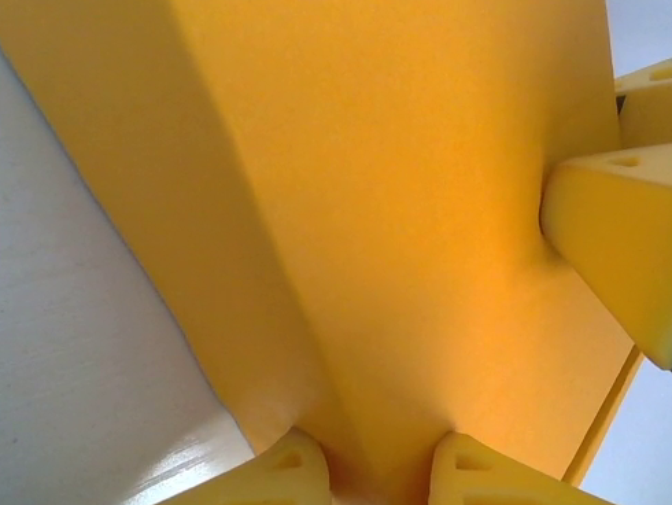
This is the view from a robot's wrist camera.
Depth reading at point x=547, y=338? Tell me briefly. Estimated at 10.8 centimeters.
Distance of the box seen at x=391, y=172 from camera < 3 centimeters? No
Guess how far point x=491, y=95 is from the lens. Tell me briefly. The depth is 8.6 centimeters.
Camera-to-point x=15, y=89 range? Tell me briefly. Close to 7.6 centimeters.
